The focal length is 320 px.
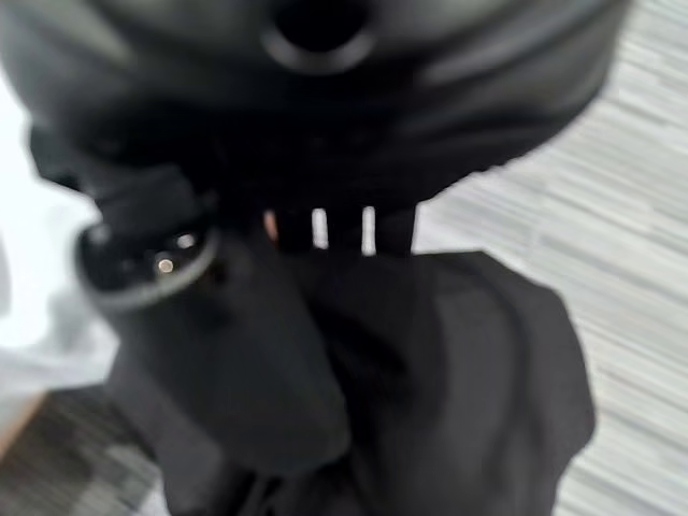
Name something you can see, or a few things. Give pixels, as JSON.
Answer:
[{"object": "black cloth", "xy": [484, 376]}]

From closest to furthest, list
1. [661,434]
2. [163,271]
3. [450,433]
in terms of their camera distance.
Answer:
[163,271]
[450,433]
[661,434]

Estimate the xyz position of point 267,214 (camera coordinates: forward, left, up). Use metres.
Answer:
(0.073, 0.017, 0.012)

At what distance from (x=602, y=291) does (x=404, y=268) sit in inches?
27.02

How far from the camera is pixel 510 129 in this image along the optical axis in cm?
5.9

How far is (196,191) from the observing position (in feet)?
0.20

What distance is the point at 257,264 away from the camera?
6.6cm

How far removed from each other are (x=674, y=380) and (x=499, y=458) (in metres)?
0.70

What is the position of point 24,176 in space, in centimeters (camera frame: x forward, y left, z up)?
(14.0, 13.6, 3.9)

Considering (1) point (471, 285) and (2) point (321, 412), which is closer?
(2) point (321, 412)

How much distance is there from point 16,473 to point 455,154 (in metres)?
0.76

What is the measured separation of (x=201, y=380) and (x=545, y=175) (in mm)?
808

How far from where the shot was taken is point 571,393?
3.63 inches

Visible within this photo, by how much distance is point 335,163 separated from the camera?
6.2 cm

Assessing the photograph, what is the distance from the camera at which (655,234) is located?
2.098ft

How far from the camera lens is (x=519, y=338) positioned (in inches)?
3.56

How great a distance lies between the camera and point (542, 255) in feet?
2.06

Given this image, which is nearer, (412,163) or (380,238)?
(412,163)
